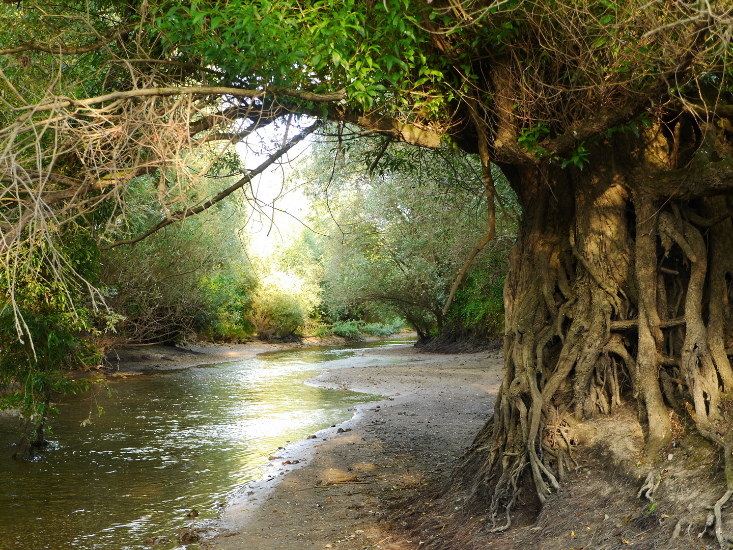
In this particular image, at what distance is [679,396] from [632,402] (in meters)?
0.43

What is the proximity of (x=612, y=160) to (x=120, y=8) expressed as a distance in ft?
18.6

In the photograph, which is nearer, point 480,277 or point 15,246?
point 15,246

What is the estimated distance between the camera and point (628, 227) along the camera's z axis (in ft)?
22.0

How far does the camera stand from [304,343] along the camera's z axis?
44.5 m

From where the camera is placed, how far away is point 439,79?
5.97m

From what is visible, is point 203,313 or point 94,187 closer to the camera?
point 94,187

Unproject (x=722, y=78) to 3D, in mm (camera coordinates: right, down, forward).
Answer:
(2895, -1605, 5036)

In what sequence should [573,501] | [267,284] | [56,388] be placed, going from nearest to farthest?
[573,501]
[56,388]
[267,284]

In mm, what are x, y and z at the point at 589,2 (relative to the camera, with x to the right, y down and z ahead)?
(1908, -2336, 5229)

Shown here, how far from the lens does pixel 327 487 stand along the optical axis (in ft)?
27.5

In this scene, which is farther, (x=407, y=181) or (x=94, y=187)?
(x=407, y=181)

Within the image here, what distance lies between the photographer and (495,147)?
621cm

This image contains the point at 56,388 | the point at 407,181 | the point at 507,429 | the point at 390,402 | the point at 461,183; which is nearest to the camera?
the point at 507,429

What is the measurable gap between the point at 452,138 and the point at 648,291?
8.72 ft

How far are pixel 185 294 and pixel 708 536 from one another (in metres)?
23.4

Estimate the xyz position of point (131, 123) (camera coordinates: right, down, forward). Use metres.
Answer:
(-2.05, -1.32, 5.06)

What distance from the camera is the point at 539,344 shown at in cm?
685

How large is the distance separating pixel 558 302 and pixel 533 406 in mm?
1406

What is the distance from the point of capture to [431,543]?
5973 millimetres

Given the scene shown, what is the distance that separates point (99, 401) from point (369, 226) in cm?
1367

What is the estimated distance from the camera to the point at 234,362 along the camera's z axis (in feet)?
98.2

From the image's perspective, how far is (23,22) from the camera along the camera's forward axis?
25.4ft
